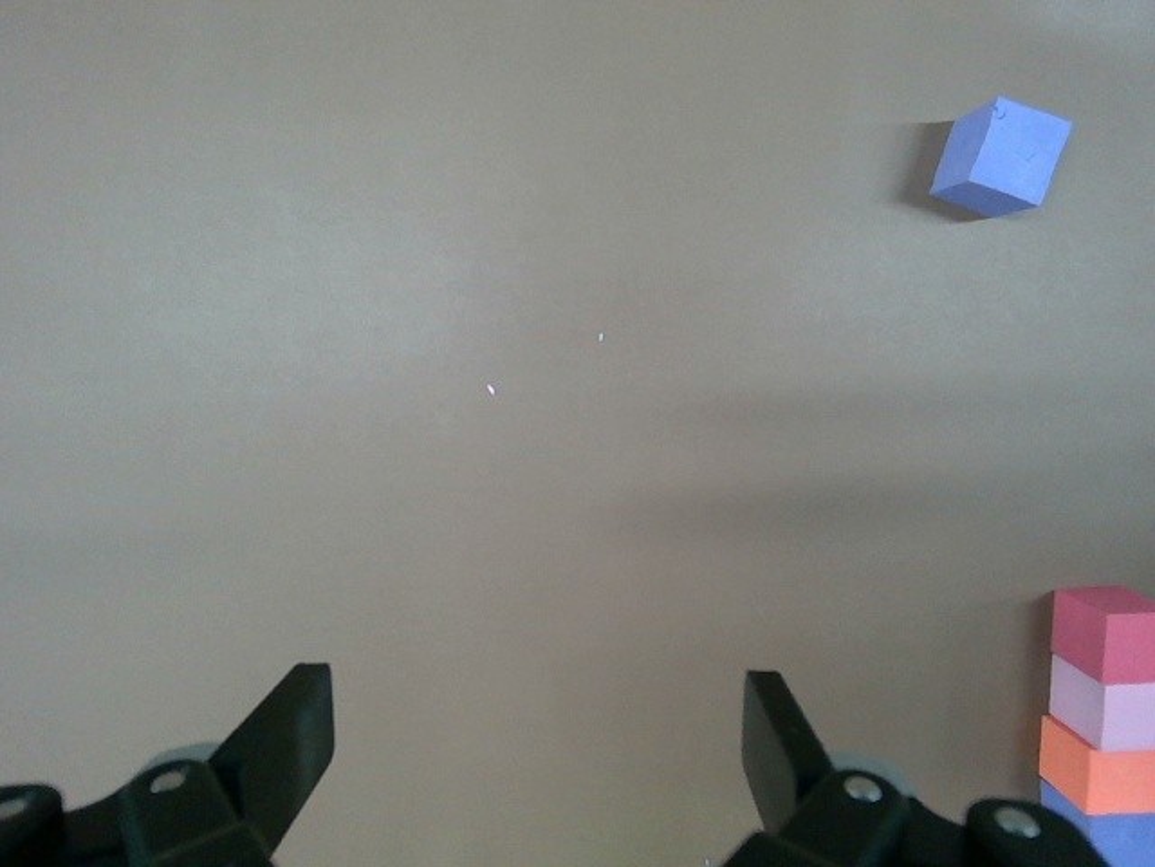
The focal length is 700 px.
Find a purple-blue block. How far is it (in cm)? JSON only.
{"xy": [1000, 154], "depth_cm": 50.8}
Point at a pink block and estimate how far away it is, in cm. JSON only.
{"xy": [1105, 624], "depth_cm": 55.6}
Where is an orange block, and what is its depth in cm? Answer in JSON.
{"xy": [1101, 781], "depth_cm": 57.3}
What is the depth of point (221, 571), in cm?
59.7
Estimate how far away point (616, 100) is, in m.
0.551
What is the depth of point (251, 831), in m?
0.090
